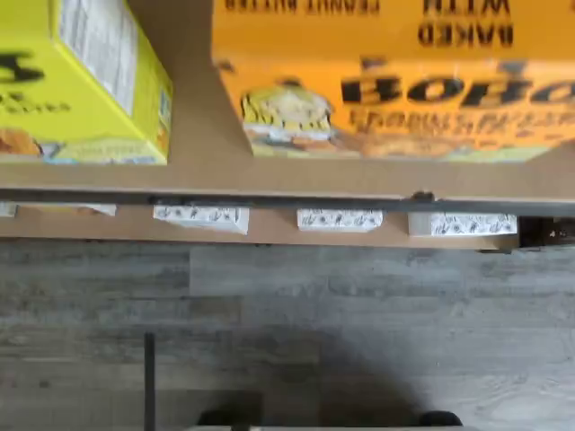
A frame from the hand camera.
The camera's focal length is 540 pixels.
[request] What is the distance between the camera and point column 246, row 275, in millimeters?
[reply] About 1020 mm
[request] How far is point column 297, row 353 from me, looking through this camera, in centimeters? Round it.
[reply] About 101 cm
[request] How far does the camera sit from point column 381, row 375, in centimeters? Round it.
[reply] About 100 cm
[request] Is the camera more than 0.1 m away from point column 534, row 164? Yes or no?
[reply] Yes
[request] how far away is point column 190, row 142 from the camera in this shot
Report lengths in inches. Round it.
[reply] About 12 in
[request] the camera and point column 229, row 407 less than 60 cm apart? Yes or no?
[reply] No
